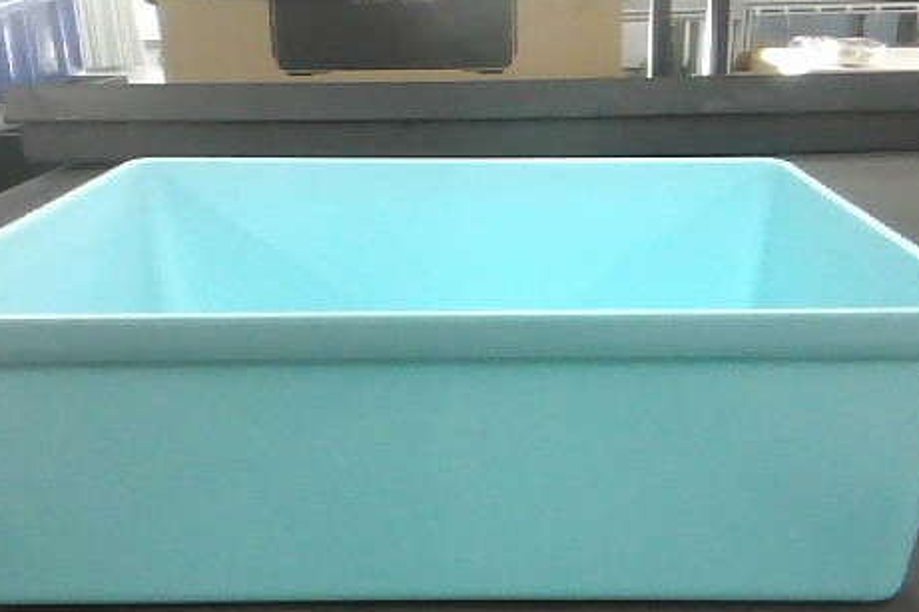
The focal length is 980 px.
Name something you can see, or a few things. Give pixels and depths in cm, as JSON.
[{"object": "cardboard box with black handle", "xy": [224, 12], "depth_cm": 101.3}]
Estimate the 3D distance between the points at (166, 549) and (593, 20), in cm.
86.6
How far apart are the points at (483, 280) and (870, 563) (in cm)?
26.1
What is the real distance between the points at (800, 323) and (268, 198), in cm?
30.8
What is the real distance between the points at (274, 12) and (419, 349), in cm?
87.3
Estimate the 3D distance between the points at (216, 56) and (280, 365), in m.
0.864
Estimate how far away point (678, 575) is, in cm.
30.5
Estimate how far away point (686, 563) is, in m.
0.303
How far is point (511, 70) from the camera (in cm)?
101.6
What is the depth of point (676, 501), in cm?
29.4
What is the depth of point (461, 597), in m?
0.309
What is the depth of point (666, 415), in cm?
28.1
